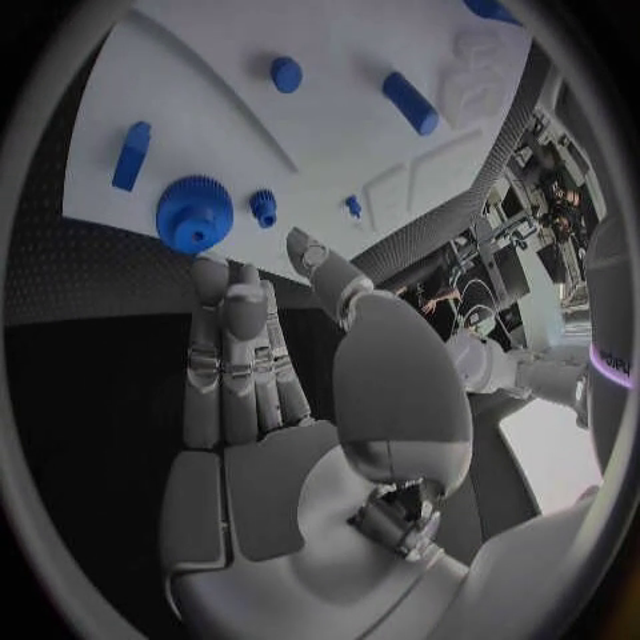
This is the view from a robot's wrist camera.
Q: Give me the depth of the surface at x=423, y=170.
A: About 16.8 cm
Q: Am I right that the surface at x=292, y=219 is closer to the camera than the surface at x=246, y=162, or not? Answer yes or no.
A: No
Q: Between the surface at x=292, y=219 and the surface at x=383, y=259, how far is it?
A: About 34.4 cm
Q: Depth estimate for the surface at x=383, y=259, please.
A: About 45.2 cm
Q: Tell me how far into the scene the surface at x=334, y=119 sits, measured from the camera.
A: About 9.3 cm
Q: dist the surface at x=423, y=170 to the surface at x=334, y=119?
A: About 14.7 cm
